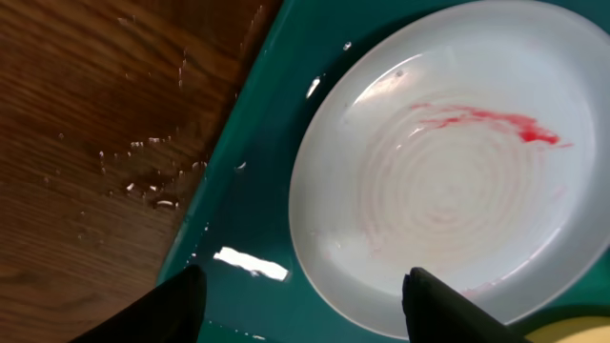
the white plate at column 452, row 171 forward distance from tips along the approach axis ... 8.5 centimeters
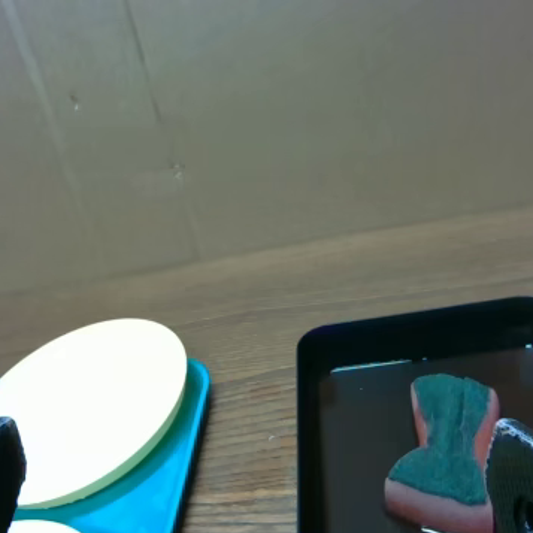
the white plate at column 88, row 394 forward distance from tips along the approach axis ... 25.9 centimeters
